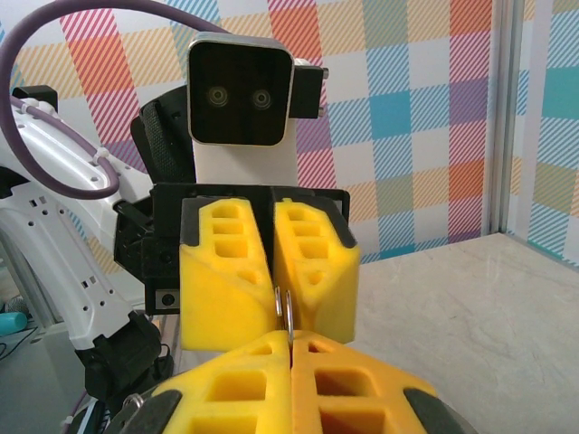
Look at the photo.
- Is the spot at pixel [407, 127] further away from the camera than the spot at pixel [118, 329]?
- yes
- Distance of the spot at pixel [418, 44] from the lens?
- 69.1 cm
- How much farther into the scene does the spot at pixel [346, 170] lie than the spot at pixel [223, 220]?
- 62.7 cm
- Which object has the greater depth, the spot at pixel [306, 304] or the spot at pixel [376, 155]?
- the spot at pixel [376, 155]
